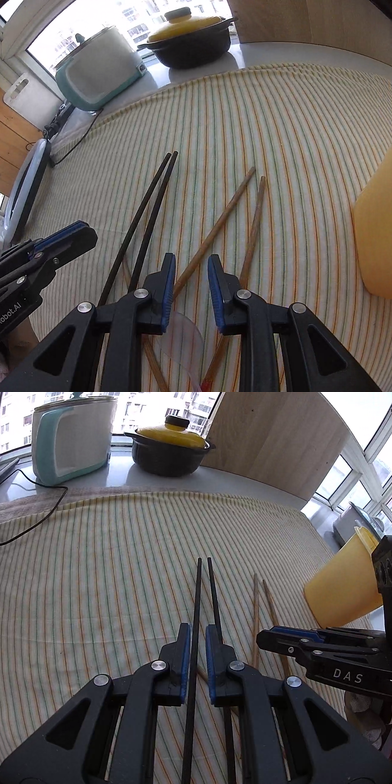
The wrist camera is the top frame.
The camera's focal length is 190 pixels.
What's the z-distance of the point at [137, 268] from the camera? In cm, please. Number only.
Answer: 14.6
What's the z-distance of the point at [158, 94] from the camera? In cm, please. Number only.
Answer: 25.6
What's the z-distance of the point at [196, 211] from the camera? In cm, please. Number only.
Answer: 15.9
What's the z-distance of the point at [114, 82] from the camera? In cm, please. Number only.
Answer: 30.4
What's the z-distance of the point at [304, 297] from the camera? In cm, please. Number only.
Answer: 10.3
What's the z-distance of the point at [257, 99] from the camera? In cm, please. Number only.
Answer: 19.6
What distance is the point at [277, 116] from the camera at? In cm, please. Number only.
Answer: 17.6
What distance separates the point at [114, 82] from the point at [277, 116]? In cm, please. Number only.
Answer: 32.1
